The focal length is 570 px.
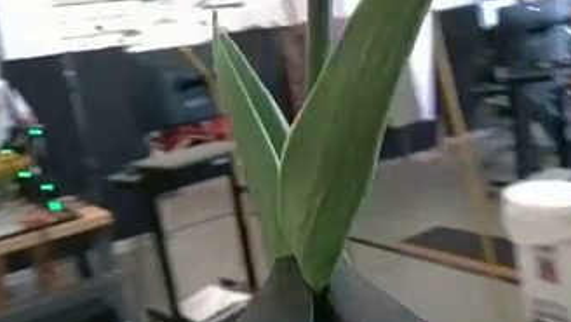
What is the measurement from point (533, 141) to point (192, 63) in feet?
9.667

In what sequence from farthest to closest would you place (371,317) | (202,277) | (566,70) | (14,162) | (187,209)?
(187,209) > (566,70) > (202,277) > (14,162) > (371,317)

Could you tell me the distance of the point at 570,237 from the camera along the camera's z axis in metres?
2.316

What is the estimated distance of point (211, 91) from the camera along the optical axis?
2.717m

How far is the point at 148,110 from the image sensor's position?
2.612m

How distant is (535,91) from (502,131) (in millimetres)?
575

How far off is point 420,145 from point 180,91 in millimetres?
4127

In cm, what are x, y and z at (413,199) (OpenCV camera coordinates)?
(110.8, 33.9, 495.3)

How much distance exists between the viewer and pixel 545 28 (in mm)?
4151

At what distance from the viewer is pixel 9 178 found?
8.608 feet

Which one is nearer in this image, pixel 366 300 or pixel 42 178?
pixel 366 300

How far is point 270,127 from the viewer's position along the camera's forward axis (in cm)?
11.1

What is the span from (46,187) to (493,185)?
3.553 meters

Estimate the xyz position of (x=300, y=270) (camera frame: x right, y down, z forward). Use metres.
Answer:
(0.002, 0.018, 0.094)

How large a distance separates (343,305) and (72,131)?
3.519 metres

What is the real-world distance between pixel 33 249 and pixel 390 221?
9.265 ft

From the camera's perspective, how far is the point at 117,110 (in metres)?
3.469

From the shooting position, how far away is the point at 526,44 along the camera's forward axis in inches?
163.83

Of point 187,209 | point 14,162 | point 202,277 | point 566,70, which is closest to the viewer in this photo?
point 14,162

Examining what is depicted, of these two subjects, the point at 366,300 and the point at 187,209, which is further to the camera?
the point at 187,209

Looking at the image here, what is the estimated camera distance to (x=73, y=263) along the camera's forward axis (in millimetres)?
2533

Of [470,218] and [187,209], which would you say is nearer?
[470,218]

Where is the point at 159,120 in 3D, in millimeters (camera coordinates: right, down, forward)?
(-592, -185, 2629)
